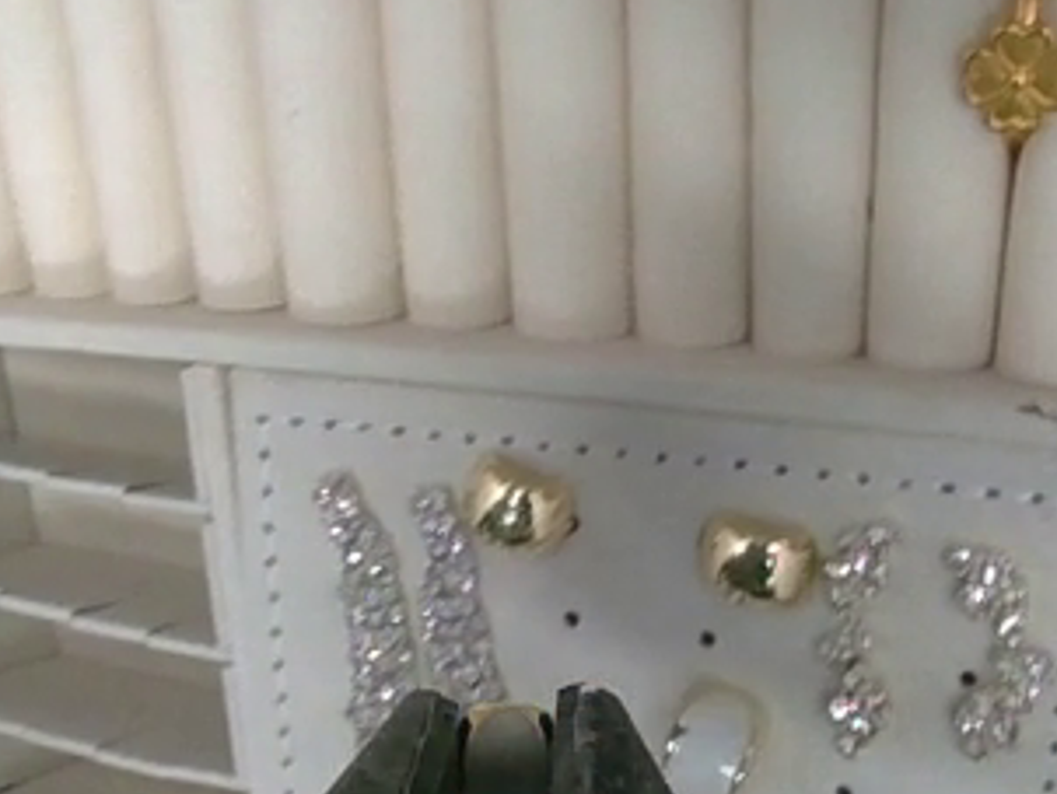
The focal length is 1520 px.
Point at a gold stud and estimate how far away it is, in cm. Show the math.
Location: (523, 515)
Endpoints: (463, 503), (575, 503)
Span in pixels = 575 − 463 = 112 px
Real span ≈ 1.3 cm
Distance from the camera = focal length × real span / span in pixels = 1520 × 1.3 / 112 = 17.6 cm
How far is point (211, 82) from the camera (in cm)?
17.2
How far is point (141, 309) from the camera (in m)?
0.185
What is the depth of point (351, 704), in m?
0.187
